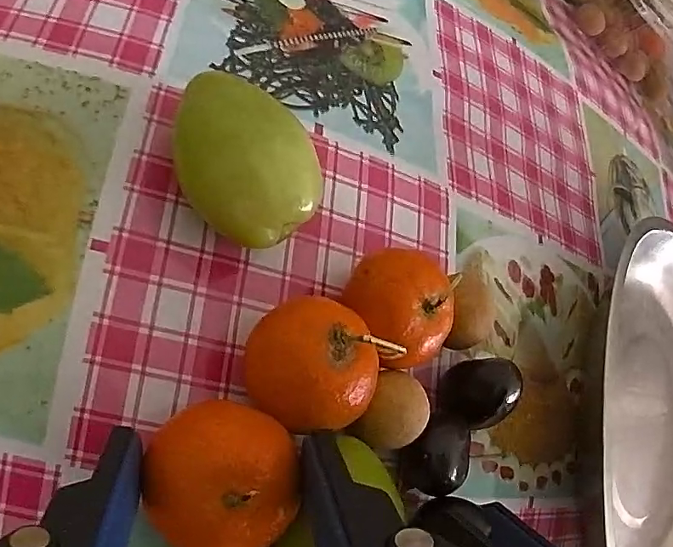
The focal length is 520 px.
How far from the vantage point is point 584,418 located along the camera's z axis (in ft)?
0.74

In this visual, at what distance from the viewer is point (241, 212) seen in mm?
135

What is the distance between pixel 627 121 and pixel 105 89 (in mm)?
370

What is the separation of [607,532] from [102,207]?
22.7cm

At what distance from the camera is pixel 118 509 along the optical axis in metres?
0.08

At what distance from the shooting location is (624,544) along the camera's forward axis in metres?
0.24

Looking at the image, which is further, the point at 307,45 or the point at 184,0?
the point at 307,45

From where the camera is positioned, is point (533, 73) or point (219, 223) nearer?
point (219, 223)

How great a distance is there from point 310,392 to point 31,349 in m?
0.07

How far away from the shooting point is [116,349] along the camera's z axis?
5.23 inches

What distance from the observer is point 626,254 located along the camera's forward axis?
0.758 feet

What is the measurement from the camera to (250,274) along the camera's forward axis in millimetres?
160

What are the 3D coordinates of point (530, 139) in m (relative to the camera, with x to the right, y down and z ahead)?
(0.108, -0.071, 0.265)

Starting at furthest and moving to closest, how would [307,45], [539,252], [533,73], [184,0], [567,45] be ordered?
1. [567,45]
2. [533,73]
3. [539,252]
4. [307,45]
5. [184,0]

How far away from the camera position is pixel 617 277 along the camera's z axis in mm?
219

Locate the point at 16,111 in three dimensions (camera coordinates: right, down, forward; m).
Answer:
(-0.095, -0.052, 0.133)

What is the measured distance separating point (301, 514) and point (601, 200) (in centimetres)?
26.6
